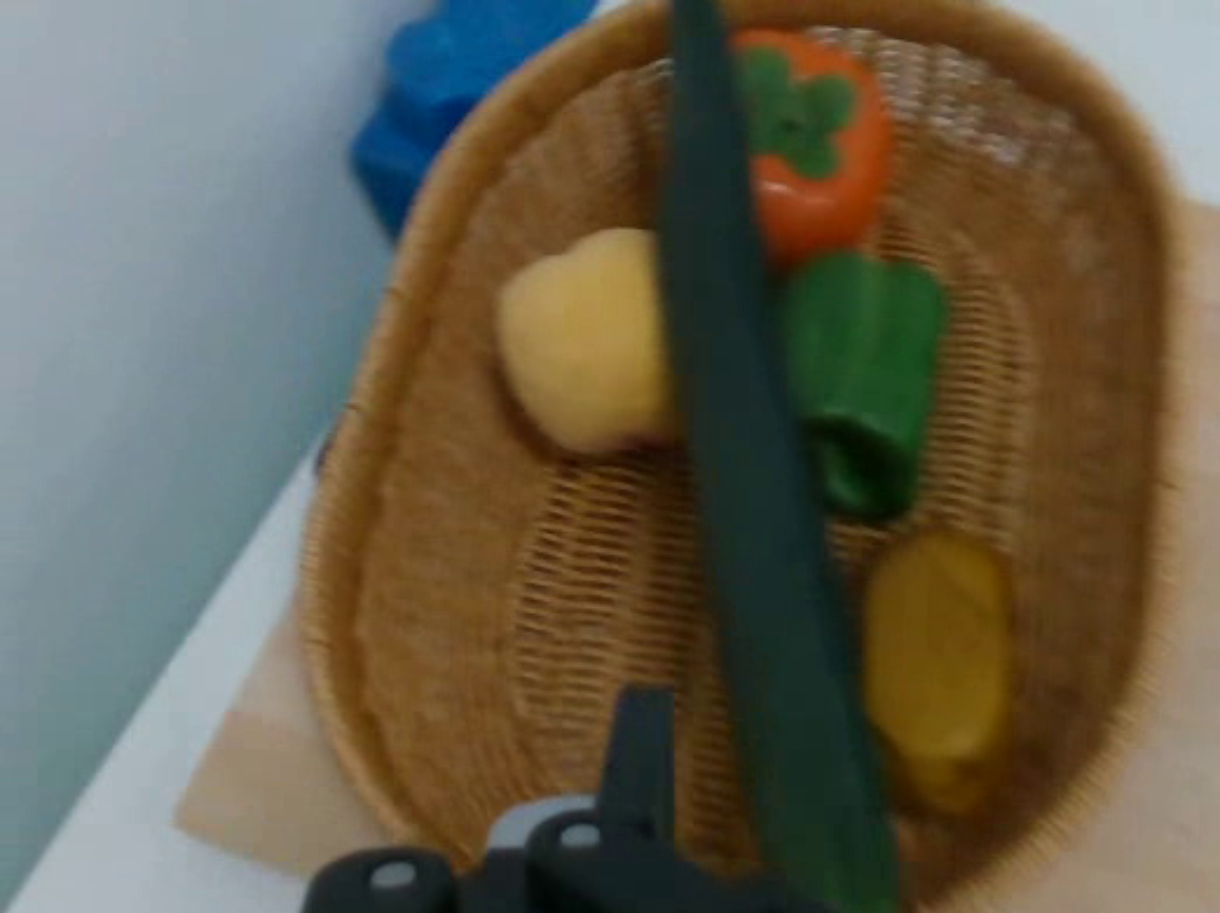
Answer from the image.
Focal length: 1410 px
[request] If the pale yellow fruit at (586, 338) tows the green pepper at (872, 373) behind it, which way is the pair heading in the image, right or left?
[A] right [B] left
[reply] B
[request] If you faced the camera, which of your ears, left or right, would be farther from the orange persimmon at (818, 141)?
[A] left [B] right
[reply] B
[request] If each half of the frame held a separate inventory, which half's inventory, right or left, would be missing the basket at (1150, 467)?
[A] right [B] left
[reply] B
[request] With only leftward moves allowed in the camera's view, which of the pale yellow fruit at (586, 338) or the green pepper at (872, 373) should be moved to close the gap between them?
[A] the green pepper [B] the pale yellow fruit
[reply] A
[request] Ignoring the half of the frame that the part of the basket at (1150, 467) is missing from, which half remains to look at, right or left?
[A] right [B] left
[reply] A
